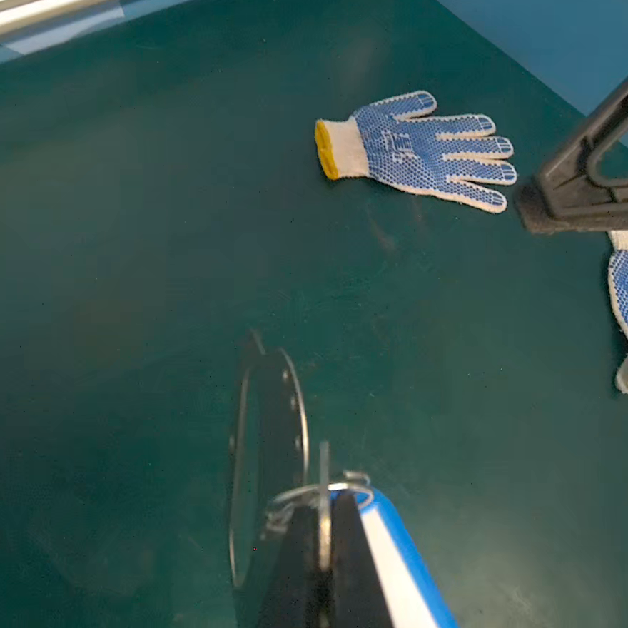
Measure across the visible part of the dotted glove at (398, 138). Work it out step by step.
Actual size ~ 21.1 cm
Edge pixels: (316, 122), (505, 161)
Apparent size = sqrt((505 - 316)**2 + (161 - 122)**2) = 193 px
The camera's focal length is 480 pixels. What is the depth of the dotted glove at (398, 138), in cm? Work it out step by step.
Distance = focal length * actual size / apparent size = 480 * 21.1 / 193 = 52.5 cm
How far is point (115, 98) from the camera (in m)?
0.49
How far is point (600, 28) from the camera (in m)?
0.57
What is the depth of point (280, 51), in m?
0.56
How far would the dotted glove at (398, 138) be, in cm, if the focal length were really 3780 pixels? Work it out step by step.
Distance = focal length * actual size / apparent size = 3780 * 21.1 / 193 = 413.3 cm
